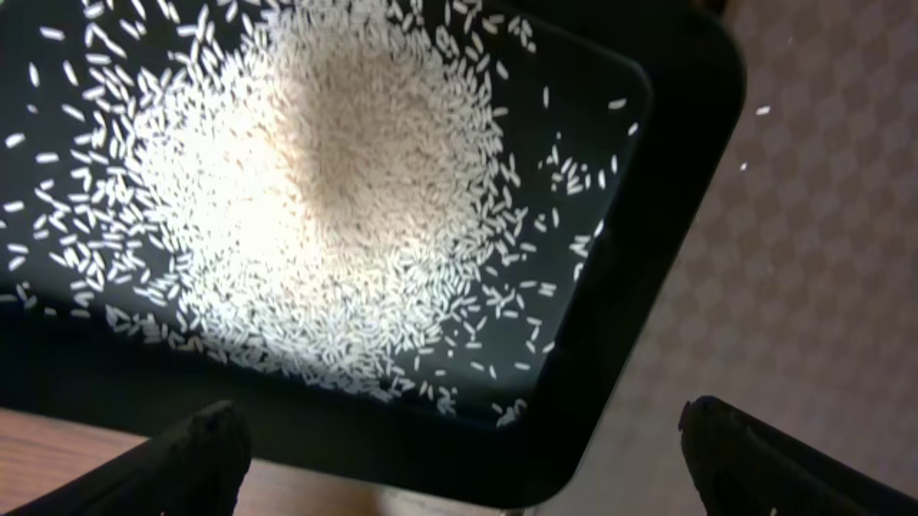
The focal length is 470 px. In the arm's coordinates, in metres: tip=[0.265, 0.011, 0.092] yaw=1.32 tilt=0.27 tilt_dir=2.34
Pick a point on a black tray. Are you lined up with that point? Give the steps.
Black tray: pixel (78, 377)
Where the gripper would land: (425, 286)
Gap right in the image ~ -0.124 m
Gap up in the image ~ -0.024 m
Image right, in the arm's axes = (cos(yaw), sin(yaw)) = (cos(1.32), sin(1.32)) = (0.248, 0.969)
Image up, in the arm's axes = (-sin(yaw), cos(yaw)) = (-0.969, 0.248)
Move = gap right * image right + gap up * image up = -0.124 * (0.248, 0.969) + (-0.024) * (-0.969, 0.248) = (-0.007, -0.126) m
Goal = tip + move = (0.265, 0.011) + (-0.007, -0.126) = (0.258, -0.115) m
Length of the move = sqrt((-0.007)**2 + (-0.126)**2) = 0.126 m
Lined up (within 0.02 m)? 0.126 >= 0.02, so no
